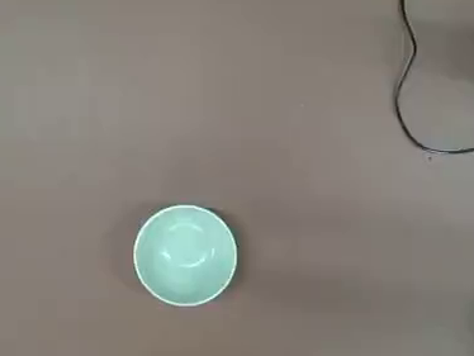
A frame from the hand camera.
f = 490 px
[request] The small green bowl seen at (186, 255) — how wide is it in reality, in cm?
[reply] Around 12.7 centimetres across.
[request] Please report the distance between the lens and the small green bowl seen at (186, 255). I need it in cm.
[reply] Roughly 62.3 centimetres from the viewpoint.
